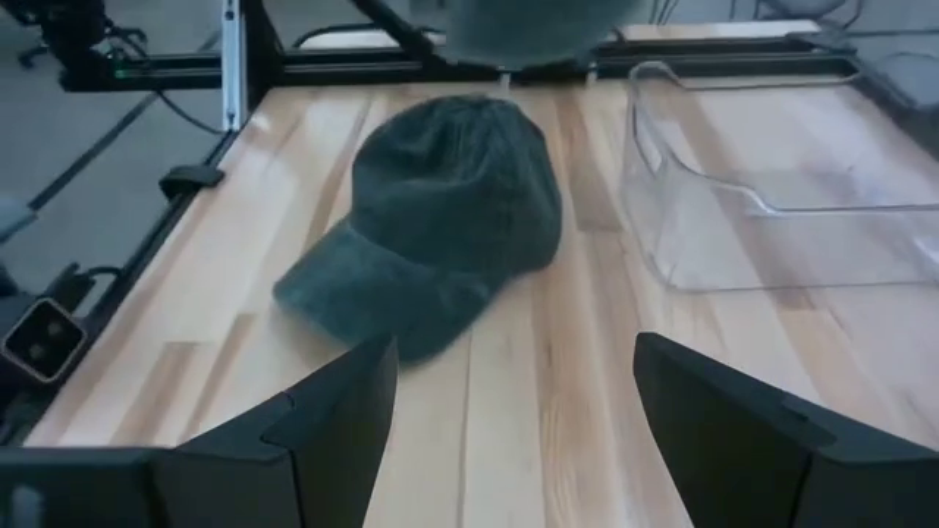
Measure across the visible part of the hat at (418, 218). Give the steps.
Physical size ≈ 14.7 cm
Edge pixels: (352, 177), (512, 277)
Size in pixels = √((512 - 352)² + (277 - 177)²) = 189 px
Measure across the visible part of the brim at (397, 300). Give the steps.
Physical size ≈ 13.2 cm
Edge pixels: (296, 263), (465, 326)
Size in pixels = √((465 - 296)² + (326 - 263)²) = 180 px
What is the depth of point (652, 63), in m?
0.592
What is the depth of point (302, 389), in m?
0.075
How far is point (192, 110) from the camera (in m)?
0.593
